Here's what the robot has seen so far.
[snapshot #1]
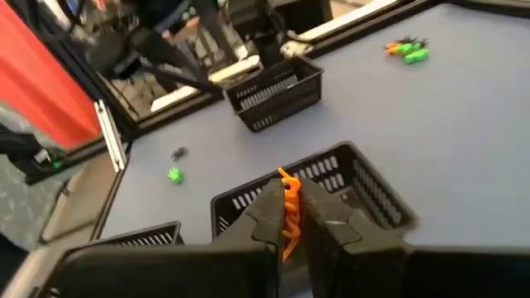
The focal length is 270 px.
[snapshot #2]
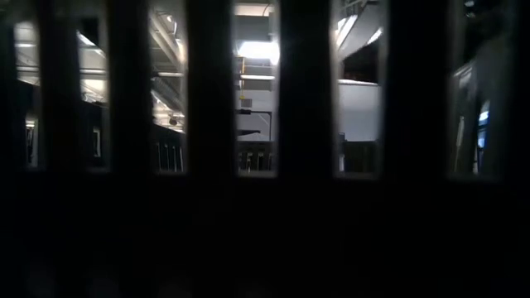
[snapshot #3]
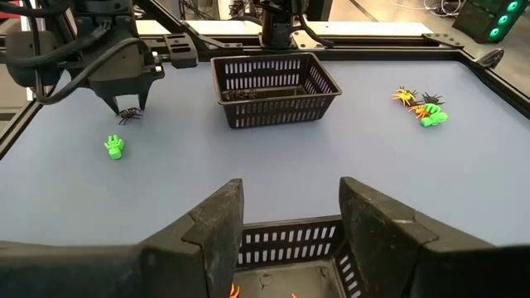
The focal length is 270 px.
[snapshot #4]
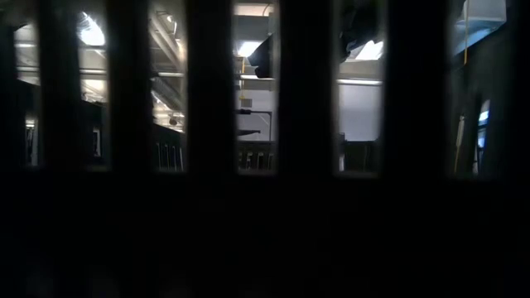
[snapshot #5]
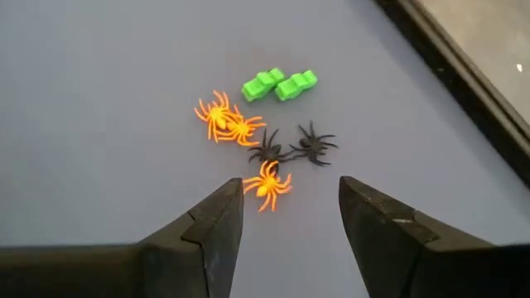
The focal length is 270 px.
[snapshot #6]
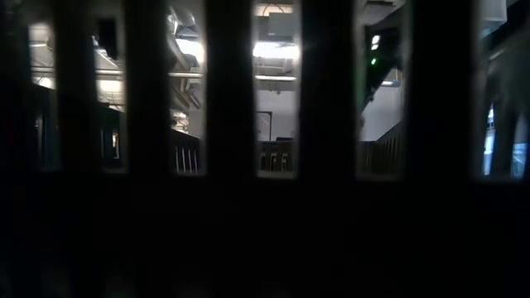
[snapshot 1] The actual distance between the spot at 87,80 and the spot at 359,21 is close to 59.3 cm.
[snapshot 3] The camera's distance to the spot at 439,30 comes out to 292.6 cm.
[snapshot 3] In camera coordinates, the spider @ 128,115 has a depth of 36.5 cm.
